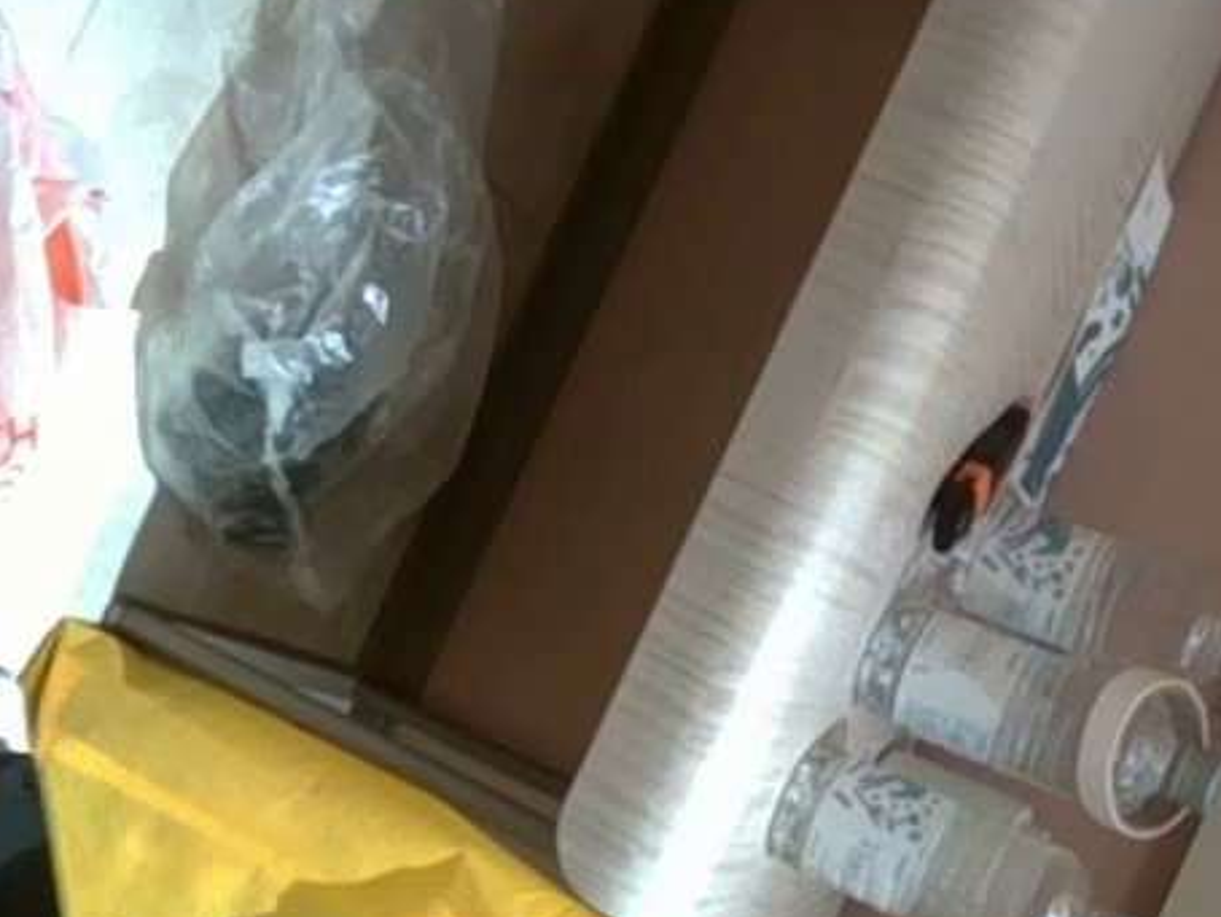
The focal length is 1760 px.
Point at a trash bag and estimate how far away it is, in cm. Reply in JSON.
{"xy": [321, 275], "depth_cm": 86.4}
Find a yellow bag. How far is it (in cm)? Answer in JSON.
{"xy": [238, 834], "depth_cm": 87.6}
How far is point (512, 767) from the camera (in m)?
1.20
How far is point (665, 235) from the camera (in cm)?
124.6
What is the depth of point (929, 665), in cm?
88.2
